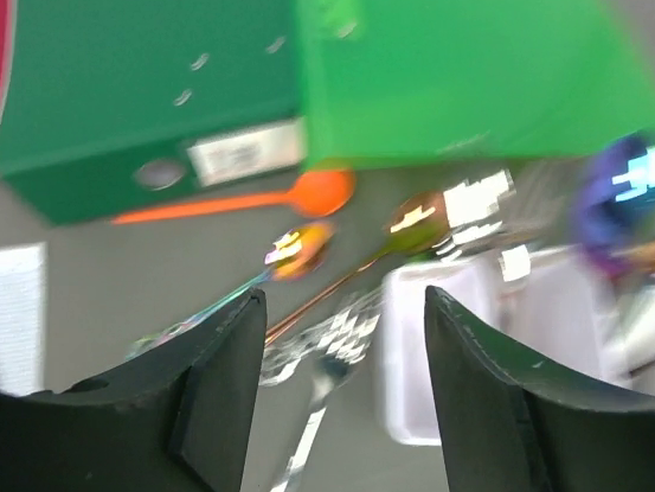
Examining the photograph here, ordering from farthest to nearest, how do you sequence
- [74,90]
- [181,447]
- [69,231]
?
[69,231] → [74,90] → [181,447]

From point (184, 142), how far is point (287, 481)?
0.744ft

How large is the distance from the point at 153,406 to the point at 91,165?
265mm

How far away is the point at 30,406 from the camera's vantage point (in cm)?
4.4

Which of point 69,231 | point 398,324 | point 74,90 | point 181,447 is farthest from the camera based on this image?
point 69,231

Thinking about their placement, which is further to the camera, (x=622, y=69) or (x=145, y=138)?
(x=622, y=69)

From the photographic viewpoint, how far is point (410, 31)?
1.050 ft

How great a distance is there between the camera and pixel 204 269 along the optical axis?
339 mm

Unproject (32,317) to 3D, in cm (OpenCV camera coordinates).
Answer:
(-20.6, 4.9, 32.6)

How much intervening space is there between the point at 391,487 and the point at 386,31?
1.003 feet

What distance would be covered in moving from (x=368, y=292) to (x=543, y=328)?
124 mm

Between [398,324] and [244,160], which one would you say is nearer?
[398,324]

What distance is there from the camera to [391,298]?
27.1cm

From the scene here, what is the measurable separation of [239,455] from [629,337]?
20.7cm

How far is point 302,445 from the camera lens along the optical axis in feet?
1.005

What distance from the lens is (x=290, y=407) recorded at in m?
0.313

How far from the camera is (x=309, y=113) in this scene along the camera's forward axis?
0.892ft

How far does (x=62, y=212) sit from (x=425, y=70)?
0.266 meters

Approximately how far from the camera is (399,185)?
0.362 m

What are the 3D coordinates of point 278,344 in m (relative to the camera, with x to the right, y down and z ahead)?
(-0.034, 0.068, 0.325)

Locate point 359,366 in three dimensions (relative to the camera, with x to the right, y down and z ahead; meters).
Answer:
(0.022, 0.084, 0.322)

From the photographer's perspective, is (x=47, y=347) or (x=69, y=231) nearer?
(x=47, y=347)

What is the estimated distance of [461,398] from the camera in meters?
0.101
